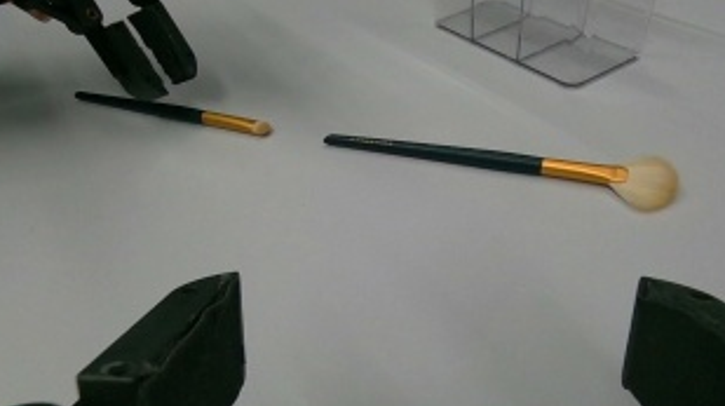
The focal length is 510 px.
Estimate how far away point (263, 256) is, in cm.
21.5
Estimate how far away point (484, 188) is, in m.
0.229
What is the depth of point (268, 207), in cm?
23.7
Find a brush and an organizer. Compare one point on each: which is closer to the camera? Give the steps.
Brush: at (641, 179), depth ≈ 21.3 cm
Organizer: at (566, 26), depth ≈ 28.8 cm
Compare the depths: 21.3 < 28.8
Closer: brush
